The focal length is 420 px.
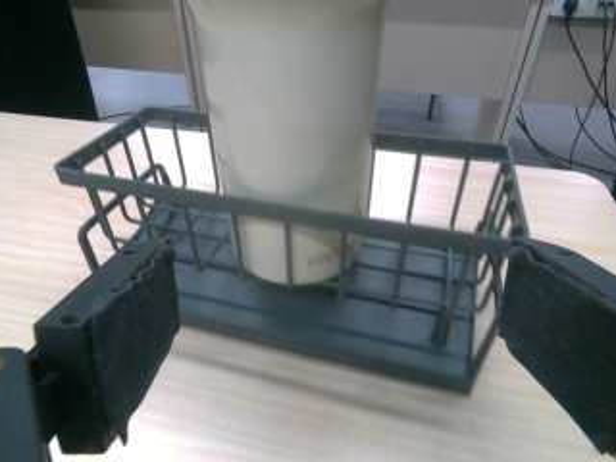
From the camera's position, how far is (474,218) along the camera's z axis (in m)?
0.357

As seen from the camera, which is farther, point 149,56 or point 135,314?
point 149,56

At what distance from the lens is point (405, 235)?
0.176 m

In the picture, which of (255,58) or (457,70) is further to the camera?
(457,70)

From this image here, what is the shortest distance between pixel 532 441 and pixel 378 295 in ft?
0.354

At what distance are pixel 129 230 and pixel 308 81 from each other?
0.247 meters

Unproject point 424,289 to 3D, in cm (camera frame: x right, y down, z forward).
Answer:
(7.1, 3.6, 25.8)

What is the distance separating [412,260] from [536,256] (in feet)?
0.611

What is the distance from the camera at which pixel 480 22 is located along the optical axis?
1.357 m

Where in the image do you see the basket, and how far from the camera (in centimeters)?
(287, 216), 18.8 centimeters

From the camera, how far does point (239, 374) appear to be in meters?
0.246

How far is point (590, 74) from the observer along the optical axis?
1.368 m

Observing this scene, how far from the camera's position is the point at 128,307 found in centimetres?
7.5

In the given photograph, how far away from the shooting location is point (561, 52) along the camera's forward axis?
4.457 feet

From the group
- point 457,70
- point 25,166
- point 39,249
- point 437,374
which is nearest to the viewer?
point 437,374

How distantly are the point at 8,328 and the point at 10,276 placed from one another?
0.186ft

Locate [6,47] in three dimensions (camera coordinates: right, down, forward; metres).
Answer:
(-0.868, -0.530, 1.178)

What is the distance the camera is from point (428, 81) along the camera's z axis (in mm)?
1520
